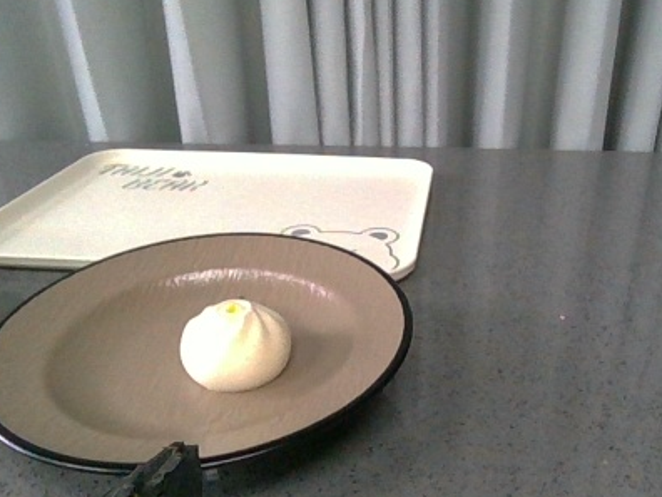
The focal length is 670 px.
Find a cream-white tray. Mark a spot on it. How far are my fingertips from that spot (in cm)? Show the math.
Where the fingertips would meet: pixel (456, 464), depth ~ 10.0 cm
Cream-white tray: pixel (119, 201), depth ~ 63.1 cm
Forward = object depth - fingertip depth = 63.1 - 10.0 = 53.1 cm
Right of the fingertips ~ -27.8 cm
Down from the fingertips ~ -13.0 cm
Straight-line distance = sqrt(forward**2 + right**2 + down**2) = sqrt(53.1**2 + (-27.8)**2 + (-13.0)**2) = 61.3 cm
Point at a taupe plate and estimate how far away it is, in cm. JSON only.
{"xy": [81, 382], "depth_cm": 34.6}
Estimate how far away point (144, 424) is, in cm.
32.5
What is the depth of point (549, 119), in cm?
80.0
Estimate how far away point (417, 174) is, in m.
0.68
